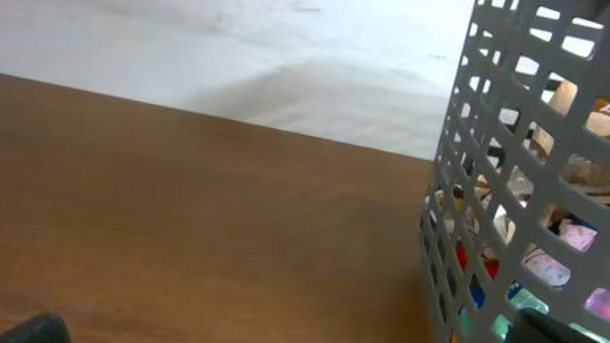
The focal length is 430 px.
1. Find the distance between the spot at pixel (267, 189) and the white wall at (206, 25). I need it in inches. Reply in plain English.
Straight line: 10 inches.
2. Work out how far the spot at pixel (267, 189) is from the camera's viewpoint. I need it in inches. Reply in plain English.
It's about 19 inches away.
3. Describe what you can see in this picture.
A grey plastic basket with a grid of holes stands at the right on a brown surface, and colourful items show through its holes. The rest of the surface is mostly empty, with a plain white background behind it. Dark parts that look like gripper fingertips poke in at the bottom corners.
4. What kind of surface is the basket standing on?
It stands on a flat brown surface that looks like wood.
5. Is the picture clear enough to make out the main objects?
Yes, it's fairly clear.
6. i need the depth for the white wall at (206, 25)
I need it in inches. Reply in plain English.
I'd say 23 inches.
